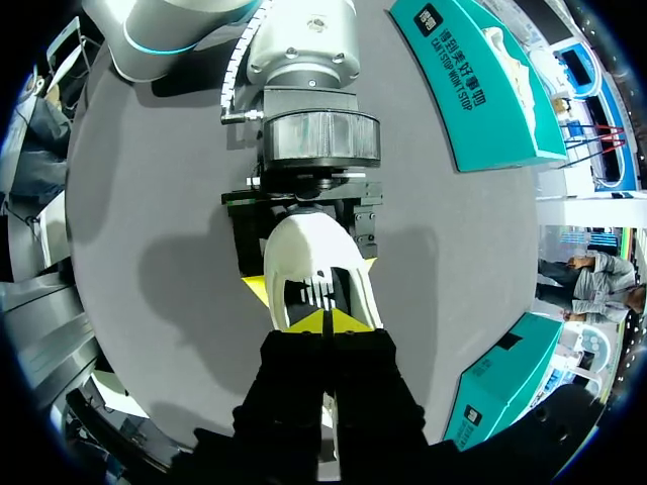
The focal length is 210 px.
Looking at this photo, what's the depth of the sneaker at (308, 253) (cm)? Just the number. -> 12
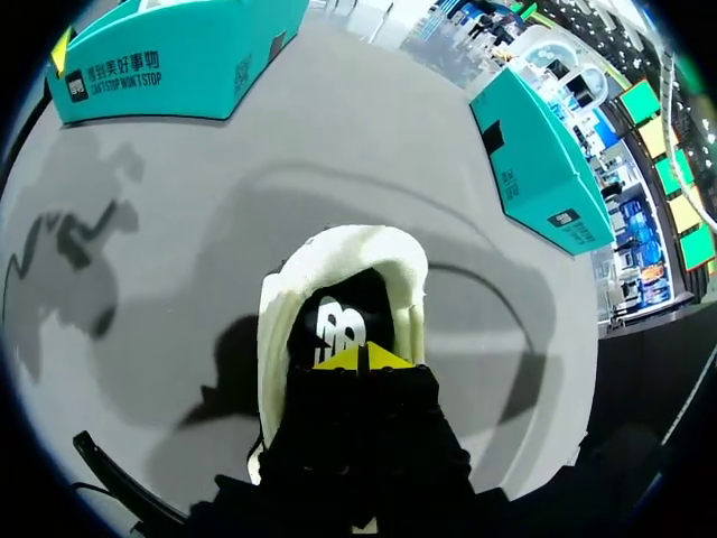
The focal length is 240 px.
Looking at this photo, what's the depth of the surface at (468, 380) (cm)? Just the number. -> 22
